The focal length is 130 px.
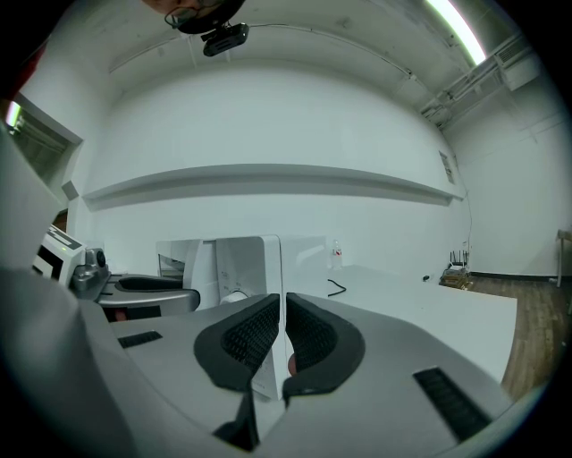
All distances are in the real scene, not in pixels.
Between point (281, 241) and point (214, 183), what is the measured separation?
961mm

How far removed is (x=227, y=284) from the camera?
14.6cm

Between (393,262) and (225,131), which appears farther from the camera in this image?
(393,262)

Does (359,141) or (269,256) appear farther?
(359,141)

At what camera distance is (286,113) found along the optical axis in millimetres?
871

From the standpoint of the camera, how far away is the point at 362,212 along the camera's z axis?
103.2 centimetres

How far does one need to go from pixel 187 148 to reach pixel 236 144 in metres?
0.359

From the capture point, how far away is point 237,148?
0.788 metres

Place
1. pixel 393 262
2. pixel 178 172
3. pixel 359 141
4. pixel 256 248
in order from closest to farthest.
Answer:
pixel 256 248 < pixel 178 172 < pixel 359 141 < pixel 393 262

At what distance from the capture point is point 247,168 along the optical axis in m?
0.839

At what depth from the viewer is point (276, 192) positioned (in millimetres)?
947

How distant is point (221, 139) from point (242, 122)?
20.3 cm

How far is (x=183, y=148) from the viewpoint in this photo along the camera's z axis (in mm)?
736

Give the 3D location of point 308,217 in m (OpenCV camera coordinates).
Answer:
(0.173, -0.071, 0.962)

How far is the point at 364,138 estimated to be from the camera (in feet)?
3.127

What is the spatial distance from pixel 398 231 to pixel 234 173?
1.515 metres

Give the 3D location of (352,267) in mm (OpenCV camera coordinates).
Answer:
(504, 298, 921)

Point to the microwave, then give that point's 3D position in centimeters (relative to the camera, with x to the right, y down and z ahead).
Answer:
(241, 259), at (-4.4, 3.3, 13.3)
